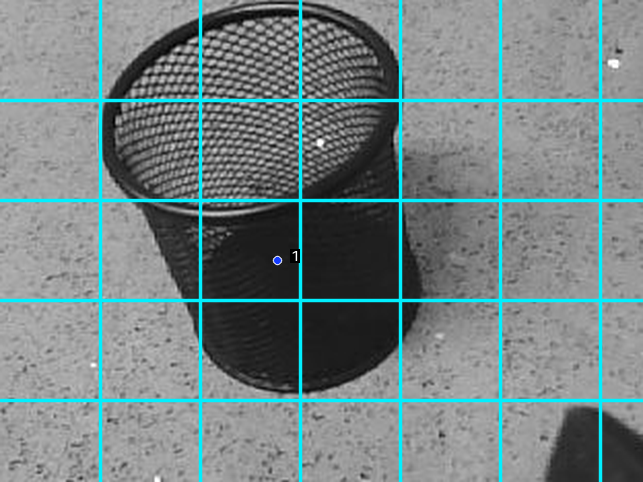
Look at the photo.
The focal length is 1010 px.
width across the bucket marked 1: 77 millimeters
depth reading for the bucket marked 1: 283 millimeters
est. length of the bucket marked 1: 126 millimeters
